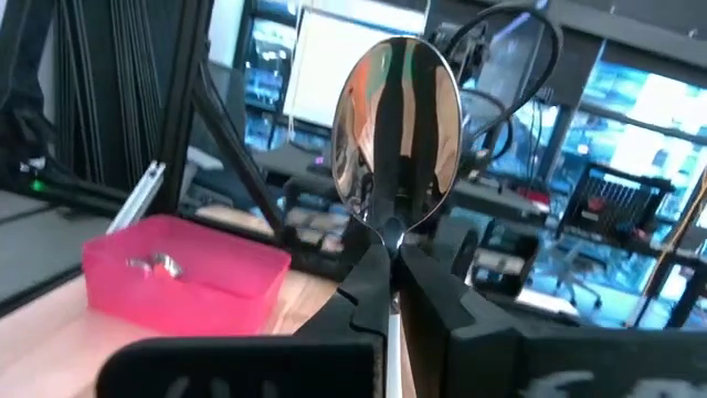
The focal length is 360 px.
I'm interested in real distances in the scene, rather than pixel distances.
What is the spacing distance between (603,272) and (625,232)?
4.408 feet

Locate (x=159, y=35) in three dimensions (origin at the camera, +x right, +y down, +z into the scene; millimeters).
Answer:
(-1393, -1137, 2463)

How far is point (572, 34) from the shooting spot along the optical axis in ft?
10.435

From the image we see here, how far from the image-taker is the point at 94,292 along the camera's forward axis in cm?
34.8

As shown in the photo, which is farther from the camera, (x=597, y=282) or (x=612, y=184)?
(x=597, y=282)

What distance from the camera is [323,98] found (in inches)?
120.11

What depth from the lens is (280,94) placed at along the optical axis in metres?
3.209

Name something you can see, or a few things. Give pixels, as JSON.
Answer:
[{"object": "orange-handled spoon", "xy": [394, 144]}]

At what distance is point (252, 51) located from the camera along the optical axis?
3.202m

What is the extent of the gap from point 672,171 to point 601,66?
46.71 inches

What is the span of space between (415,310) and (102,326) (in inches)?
15.00

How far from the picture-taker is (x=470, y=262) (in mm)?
266

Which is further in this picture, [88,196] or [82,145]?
[82,145]

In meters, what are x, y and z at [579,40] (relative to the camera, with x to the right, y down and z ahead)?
(1.963, -1.431, 3.184)

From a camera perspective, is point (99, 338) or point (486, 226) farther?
point (99, 338)

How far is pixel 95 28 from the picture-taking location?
211.8 cm

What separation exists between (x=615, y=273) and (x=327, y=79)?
303.5 cm

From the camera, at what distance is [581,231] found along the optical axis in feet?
6.683
